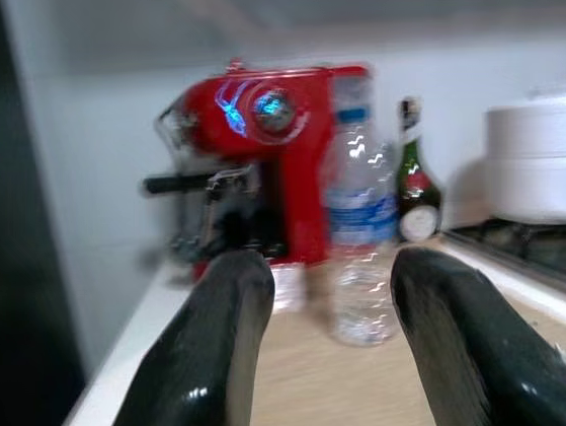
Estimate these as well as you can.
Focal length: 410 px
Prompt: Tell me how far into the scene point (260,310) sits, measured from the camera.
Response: 0.088 m

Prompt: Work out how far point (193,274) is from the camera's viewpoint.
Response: 0.581 m

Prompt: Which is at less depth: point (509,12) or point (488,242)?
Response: point (488,242)

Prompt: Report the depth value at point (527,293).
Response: 0.457 m

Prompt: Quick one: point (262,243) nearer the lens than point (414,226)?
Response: yes

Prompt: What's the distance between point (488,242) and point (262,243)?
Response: 0.338 m

